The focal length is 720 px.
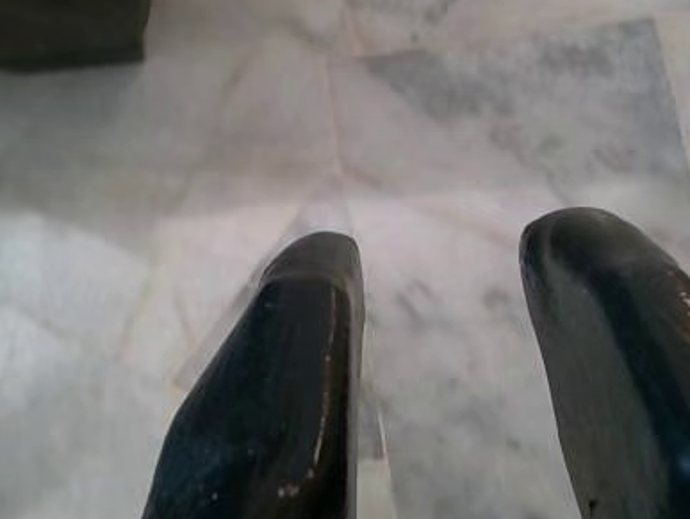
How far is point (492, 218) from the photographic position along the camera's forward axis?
672 mm

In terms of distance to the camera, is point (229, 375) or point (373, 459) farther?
point (373, 459)

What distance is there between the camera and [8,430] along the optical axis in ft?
2.05

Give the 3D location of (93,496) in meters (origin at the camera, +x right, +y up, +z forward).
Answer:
(-0.215, -0.203, 0.623)

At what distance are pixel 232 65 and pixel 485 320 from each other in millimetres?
334

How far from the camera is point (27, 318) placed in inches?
25.09

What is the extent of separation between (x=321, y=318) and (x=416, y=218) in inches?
23.71

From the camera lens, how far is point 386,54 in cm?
68.3

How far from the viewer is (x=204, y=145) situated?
0.67 m

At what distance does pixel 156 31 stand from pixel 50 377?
0.33m

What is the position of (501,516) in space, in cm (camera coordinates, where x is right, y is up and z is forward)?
(13.7, -22.4, 64.2)

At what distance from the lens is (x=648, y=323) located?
0.224 ft

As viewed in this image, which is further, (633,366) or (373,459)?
(373,459)

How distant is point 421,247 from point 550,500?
249 mm

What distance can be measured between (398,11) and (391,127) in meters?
0.12

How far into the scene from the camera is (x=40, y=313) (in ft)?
2.10

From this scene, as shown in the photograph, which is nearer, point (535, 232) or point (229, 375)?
point (229, 375)

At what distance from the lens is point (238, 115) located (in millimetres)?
669

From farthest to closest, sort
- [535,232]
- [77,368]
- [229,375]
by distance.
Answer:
[77,368]
[535,232]
[229,375]

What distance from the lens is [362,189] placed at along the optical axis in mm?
668

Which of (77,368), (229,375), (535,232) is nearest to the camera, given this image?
(229,375)

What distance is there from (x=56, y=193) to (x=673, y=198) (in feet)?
1.89

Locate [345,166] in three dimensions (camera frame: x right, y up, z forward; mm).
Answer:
(0, 86, 669)
